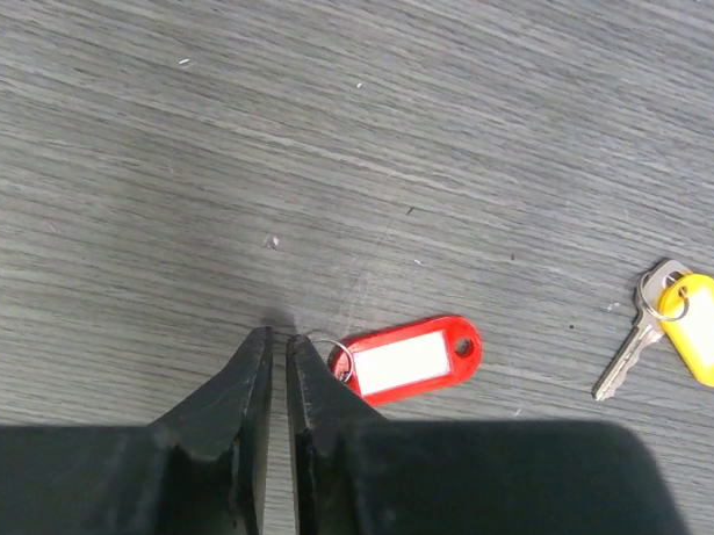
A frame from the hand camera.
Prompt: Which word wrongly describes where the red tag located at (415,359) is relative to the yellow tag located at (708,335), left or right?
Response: right

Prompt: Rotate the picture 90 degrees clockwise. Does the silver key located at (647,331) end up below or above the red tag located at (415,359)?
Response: below

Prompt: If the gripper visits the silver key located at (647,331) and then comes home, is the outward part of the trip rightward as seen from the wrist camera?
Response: yes

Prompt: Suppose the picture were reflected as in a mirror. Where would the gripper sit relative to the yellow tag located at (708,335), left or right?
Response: right

